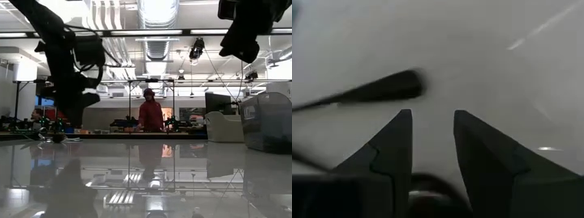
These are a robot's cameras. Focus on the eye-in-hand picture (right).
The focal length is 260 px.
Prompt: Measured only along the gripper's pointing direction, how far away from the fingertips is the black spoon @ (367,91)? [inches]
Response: 2.2

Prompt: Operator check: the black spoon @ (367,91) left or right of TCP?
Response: left

